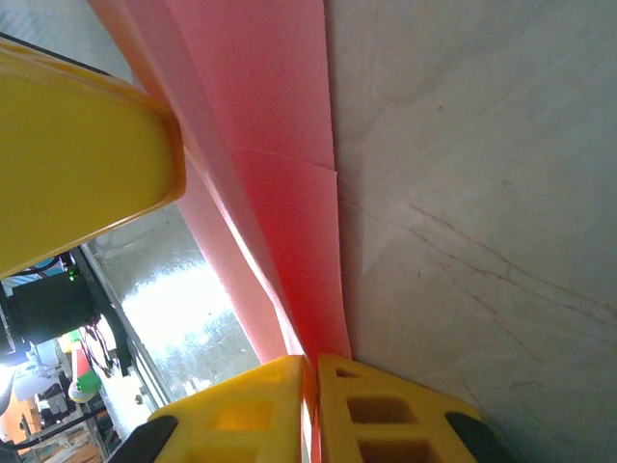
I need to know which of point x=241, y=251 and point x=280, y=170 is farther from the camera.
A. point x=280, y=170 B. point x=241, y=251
B

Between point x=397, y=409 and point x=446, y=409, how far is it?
0.9 centimeters

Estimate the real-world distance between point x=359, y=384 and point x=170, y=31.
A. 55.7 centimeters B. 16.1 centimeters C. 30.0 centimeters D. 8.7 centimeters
D

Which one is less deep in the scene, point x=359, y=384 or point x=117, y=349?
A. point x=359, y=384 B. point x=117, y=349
A

